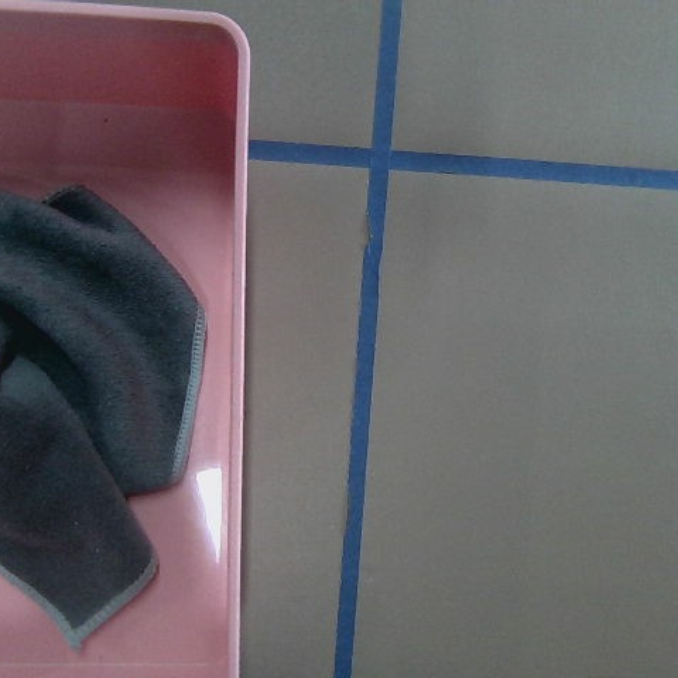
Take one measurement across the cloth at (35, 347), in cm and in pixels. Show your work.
Real span ≈ 21.4 cm
Edge pixels: (35, 201), (35, 599)
Span in pixels = 599 - 201 = 398 px
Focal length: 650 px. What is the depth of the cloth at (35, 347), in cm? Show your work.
Distance = focal length * real span / span in pixels = 650 * 21.4 / 398 = 34.9 cm
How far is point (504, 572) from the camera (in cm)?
37.8
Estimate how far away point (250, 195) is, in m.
0.35
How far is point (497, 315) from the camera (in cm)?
36.2
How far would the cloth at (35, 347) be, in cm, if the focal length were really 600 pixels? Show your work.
Distance = focal length * real span / span in pixels = 600 * 21.4 / 398 = 32.3 cm
